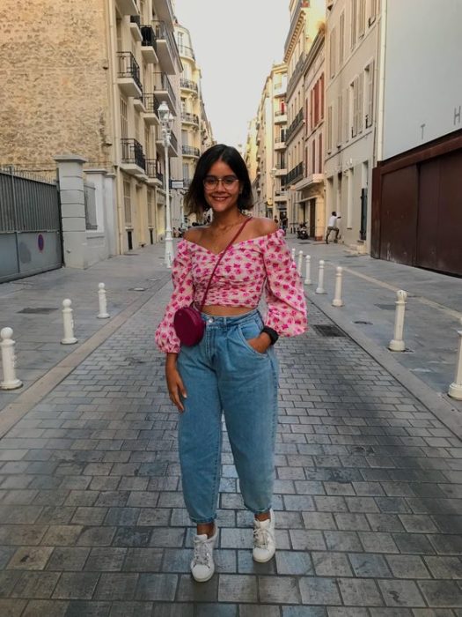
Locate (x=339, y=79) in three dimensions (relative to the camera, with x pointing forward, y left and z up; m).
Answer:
(28.22, -5.78, 12.19)

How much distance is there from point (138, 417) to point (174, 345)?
242 cm

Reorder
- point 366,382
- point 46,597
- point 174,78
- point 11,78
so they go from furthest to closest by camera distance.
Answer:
point 174,78 → point 11,78 → point 366,382 → point 46,597

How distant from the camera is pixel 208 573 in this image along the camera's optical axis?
8.31 ft

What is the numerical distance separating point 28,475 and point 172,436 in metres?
1.12

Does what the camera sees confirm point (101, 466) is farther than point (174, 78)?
No

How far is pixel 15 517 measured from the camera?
121 inches

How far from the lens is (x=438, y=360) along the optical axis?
6570 millimetres

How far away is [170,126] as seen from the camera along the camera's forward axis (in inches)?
1030

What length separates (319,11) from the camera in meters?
35.3

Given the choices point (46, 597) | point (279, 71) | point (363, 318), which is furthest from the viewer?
point (279, 71)

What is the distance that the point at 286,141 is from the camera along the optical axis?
179 ft

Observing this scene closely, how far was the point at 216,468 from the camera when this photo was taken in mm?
2557

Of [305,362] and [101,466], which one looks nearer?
[101,466]

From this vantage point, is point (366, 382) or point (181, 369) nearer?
point (181, 369)

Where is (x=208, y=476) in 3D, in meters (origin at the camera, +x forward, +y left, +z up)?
(2.54, 0.11, -0.81)

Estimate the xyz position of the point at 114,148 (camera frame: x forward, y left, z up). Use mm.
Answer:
(24578, 5400, 7425)

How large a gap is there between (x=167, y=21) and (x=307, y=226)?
19.7 m

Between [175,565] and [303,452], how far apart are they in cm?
158

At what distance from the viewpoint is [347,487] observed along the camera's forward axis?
345 centimetres

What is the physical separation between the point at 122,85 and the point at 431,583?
87.1 ft

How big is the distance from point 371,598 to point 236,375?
1.21 metres

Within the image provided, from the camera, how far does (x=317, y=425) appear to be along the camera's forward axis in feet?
14.8
